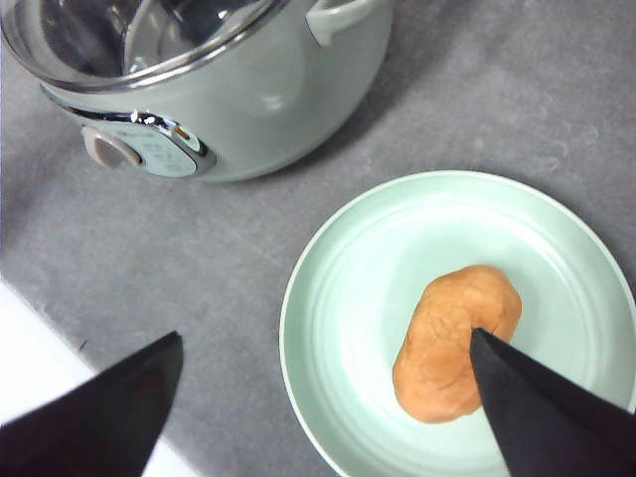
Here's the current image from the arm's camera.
- What is the depth value of the spot at pixel column 246, row 377? Measure in centimetres. Roughly is fine.
= 31
- Does the spot at pixel column 290, row 18 lie farther from the camera than the spot at pixel column 35, row 392? Reply YES or NO.
= NO
- farther from camera: the spot at pixel column 116, row 280 than the spot at pixel column 388, row 198? Reply YES or NO.
= YES
- Where along the depth axis is the spot at pixel column 255, row 377, counting from the camera? Measure in centimetres. Roughly is fine.
= 31
- How much distance separates the camera from the spot at pixel column 596, row 208? Measure in centimetres. Roughly is fine.
= 28
